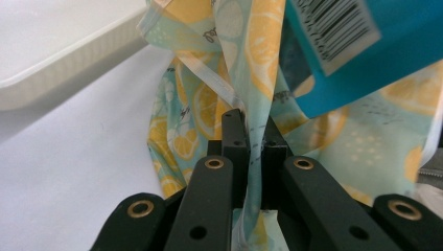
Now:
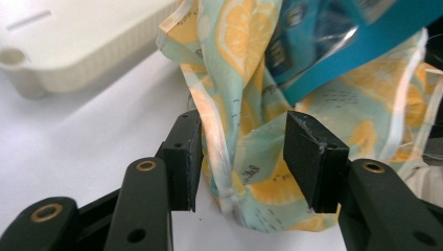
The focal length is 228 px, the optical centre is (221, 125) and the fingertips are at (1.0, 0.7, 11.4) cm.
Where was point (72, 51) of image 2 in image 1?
[15, 66]
